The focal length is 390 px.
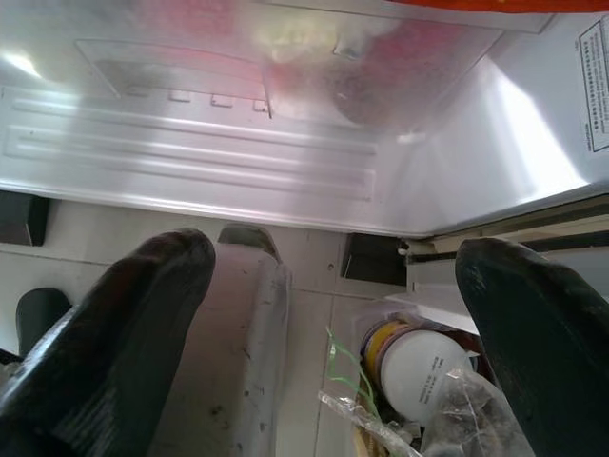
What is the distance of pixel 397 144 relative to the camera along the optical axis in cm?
45.5

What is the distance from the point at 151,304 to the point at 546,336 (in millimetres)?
72

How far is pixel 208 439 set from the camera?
8.5 cm

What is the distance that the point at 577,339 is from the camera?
0.06 m

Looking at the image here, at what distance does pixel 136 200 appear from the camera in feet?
1.56

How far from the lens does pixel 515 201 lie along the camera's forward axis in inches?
12.03

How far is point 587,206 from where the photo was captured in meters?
0.23

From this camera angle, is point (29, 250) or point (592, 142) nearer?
point (592, 142)

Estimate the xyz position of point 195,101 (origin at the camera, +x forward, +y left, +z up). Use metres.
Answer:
(0.457, 0.129, 0.148)

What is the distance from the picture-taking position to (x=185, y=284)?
84 mm

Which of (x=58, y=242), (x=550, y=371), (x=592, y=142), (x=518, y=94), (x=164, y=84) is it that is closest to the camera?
(x=550, y=371)

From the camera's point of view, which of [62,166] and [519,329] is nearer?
[519,329]

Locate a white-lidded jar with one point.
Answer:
[420,367]

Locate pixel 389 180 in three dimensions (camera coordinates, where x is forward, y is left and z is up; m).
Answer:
(0.456, -0.102, 0.053)

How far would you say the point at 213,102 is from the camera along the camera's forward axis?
45.6cm

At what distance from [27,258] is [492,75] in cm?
66.5

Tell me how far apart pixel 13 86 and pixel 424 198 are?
511 millimetres

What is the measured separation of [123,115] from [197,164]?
108 mm
